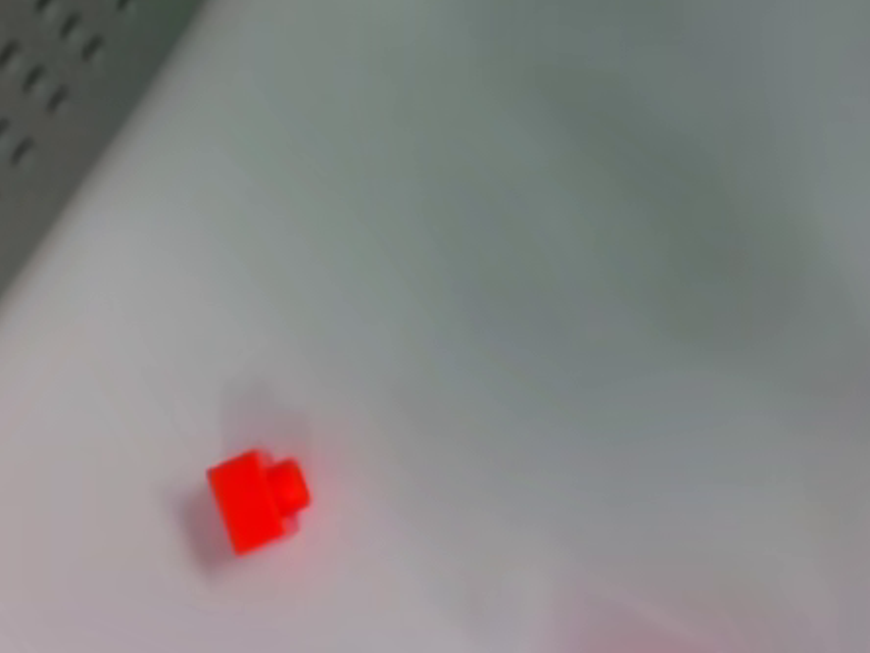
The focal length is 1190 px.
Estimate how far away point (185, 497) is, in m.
0.22
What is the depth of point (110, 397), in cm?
22.8
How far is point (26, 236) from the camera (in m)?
0.22
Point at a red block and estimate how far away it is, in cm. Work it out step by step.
Position in the image: (259, 495)
Endpoints: (244, 453), (278, 538)
Size in pixels = √((278 - 244)² + (538 - 453)²) = 92 px
Actual size ≈ 1.6 cm
Distance = focal length · actual size / size in pixels = 1190 · 1.6 / 92 = 20.7 cm
